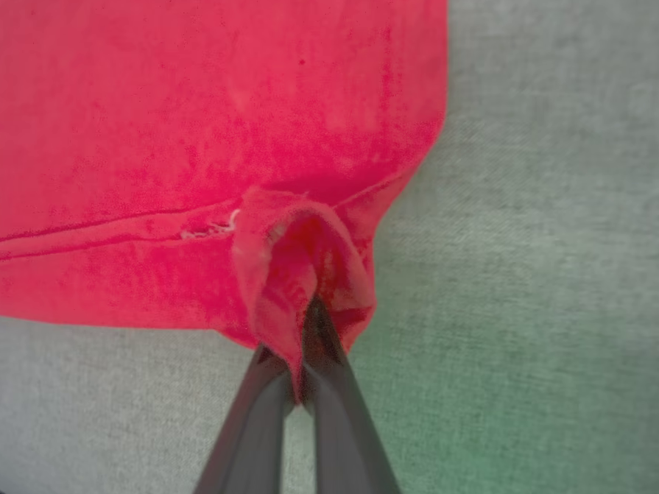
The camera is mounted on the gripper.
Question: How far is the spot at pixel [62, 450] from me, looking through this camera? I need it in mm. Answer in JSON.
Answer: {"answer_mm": 145}

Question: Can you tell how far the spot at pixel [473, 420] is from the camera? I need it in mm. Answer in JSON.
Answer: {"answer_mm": 109}

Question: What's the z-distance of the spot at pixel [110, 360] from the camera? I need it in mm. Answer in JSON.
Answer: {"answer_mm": 137}

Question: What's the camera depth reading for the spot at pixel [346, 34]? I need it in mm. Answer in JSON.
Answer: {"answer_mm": 112}

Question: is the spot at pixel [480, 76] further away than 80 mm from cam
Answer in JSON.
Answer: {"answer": true}

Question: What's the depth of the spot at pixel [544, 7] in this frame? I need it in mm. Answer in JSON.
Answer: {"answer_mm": 121}

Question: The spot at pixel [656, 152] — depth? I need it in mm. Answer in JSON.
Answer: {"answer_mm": 107}

